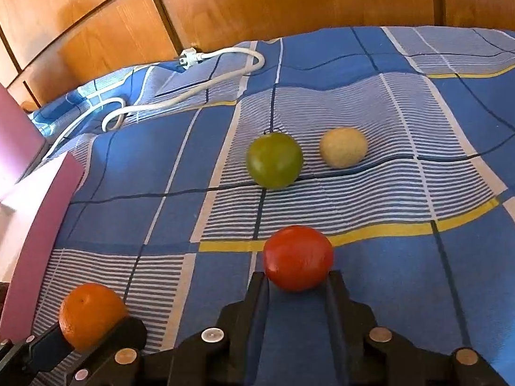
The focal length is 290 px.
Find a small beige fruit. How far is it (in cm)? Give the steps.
Position in the image: (343, 146)
Edge pixels: (319, 150), (367, 144)
Span in pixels = √((367 − 319)² + (150 − 144)²) = 48 px
Real span ≈ 2.8 cm
Distance from the camera = focal length × real span / span in pixels = 290 × 2.8 / 48 = 16.9 cm
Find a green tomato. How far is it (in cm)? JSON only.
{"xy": [273, 159], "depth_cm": 15.7}
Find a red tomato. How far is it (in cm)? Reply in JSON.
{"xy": [299, 257], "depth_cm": 11.5}
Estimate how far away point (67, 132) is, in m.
0.345
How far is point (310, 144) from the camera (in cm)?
19.0
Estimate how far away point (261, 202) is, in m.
0.168
